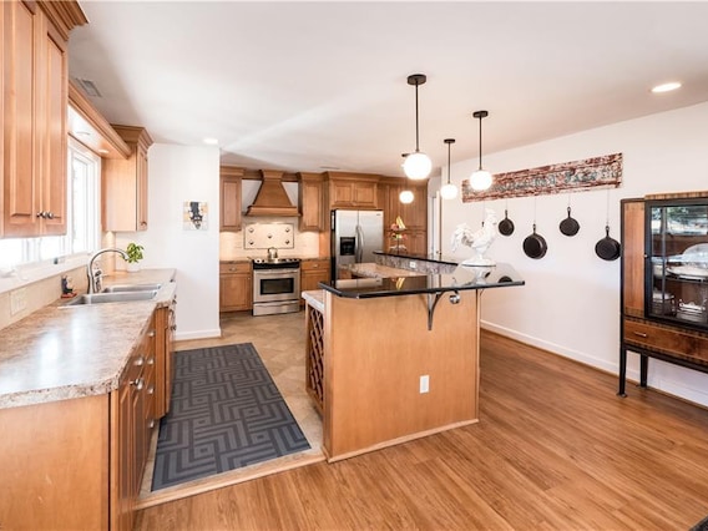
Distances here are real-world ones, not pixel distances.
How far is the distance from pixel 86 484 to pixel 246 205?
5.79m

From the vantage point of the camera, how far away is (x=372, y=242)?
273 inches

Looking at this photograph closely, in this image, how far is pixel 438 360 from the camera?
263 cm

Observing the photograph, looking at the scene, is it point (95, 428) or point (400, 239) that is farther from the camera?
point (400, 239)

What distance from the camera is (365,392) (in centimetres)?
241

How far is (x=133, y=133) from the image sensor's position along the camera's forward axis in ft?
12.4

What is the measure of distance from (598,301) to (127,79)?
15.0 feet

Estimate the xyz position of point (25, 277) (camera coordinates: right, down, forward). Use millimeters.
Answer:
(-1869, 67, 2154)

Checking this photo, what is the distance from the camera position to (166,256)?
15.2 ft

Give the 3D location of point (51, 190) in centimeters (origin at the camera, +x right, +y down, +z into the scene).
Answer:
(-132, -33, 166)

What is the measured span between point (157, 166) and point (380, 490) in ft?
14.1

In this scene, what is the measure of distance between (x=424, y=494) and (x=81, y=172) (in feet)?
13.0

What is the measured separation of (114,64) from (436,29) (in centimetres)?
201

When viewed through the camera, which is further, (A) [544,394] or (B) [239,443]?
(A) [544,394]

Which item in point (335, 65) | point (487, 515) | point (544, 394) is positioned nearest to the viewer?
point (487, 515)

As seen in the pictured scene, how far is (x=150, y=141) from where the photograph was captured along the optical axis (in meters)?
4.25

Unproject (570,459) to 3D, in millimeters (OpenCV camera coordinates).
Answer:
(1342, 1202, 2323)

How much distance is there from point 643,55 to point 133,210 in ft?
14.4

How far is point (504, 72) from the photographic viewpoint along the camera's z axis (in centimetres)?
248

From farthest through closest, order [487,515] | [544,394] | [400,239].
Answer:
[400,239], [544,394], [487,515]

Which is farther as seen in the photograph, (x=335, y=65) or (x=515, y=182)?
(x=515, y=182)

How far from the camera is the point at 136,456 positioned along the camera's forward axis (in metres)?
1.77

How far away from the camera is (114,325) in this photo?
1970mm
